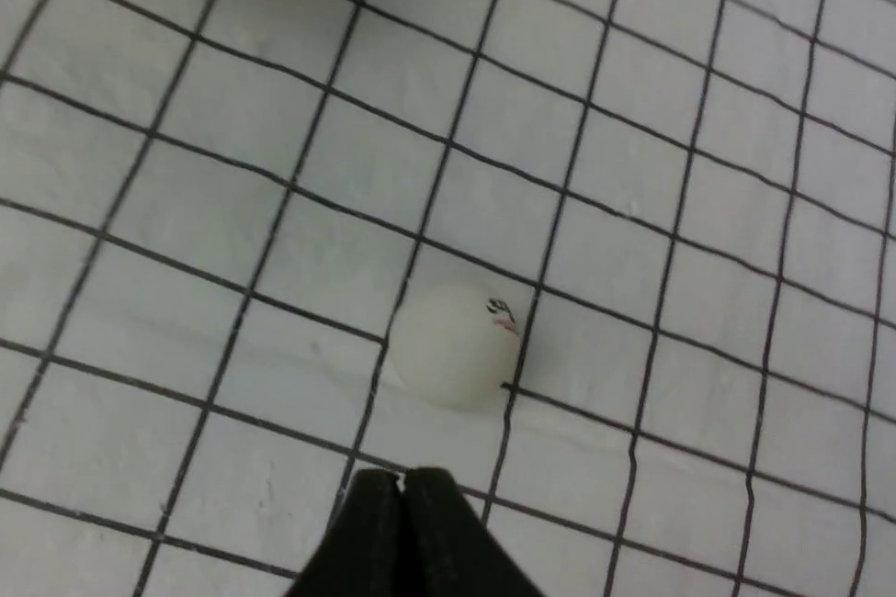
How far should the jaws open to grab the ball at pixel column 450, row 346?
Answer: ~0.041m.
What's the camera's distance to the ball at pixel column 450, row 346?
Answer: ~0.252m.
